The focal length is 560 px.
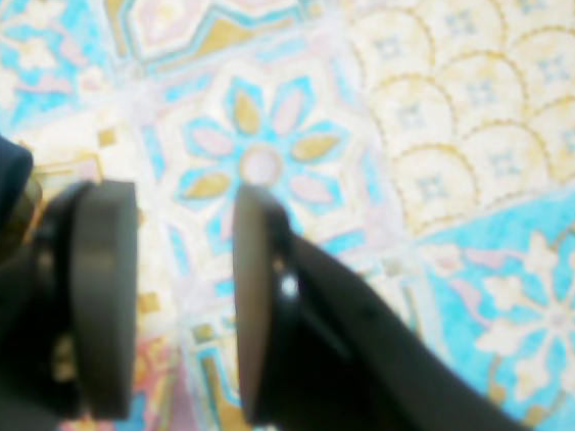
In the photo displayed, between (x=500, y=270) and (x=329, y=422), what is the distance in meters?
0.162

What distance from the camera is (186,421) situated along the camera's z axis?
20.1cm

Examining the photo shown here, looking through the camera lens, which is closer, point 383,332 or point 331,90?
point 383,332

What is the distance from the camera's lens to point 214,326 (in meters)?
0.208

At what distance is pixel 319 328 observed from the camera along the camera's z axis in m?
0.084

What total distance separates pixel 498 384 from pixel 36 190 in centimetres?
18.9

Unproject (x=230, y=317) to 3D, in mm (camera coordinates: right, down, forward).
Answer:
(-22, 38, 209)

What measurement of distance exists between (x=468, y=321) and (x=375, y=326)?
153 millimetres

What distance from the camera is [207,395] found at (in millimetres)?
204

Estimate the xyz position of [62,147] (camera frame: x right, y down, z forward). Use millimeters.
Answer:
(-88, -27, 210)

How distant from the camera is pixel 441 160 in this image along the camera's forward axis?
23.1cm

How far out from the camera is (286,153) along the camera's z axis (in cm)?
22.3

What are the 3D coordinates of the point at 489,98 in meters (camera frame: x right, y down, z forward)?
(0.075, -0.044, 0.238)

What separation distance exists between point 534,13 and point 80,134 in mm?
183

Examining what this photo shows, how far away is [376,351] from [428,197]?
159 millimetres

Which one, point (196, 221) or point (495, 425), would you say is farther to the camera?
point (196, 221)

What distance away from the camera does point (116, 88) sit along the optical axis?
0.216m

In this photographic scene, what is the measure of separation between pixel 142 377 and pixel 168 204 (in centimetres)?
6.7

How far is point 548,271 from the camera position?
231 mm

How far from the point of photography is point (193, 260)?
0.692 feet
